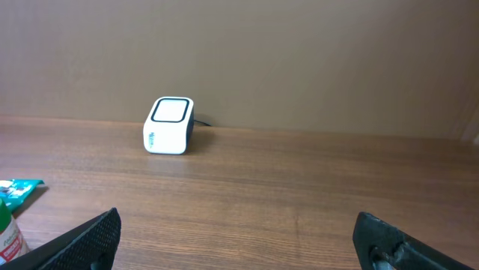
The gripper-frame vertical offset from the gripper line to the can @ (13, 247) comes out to 0.134 m down.
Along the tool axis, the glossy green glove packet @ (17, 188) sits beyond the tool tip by 0.227 m.
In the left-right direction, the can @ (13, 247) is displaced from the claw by 0.226 m left.
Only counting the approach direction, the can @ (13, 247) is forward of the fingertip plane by 0.101 m.
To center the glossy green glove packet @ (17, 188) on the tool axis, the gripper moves 0.339 m left and 0.158 m down.
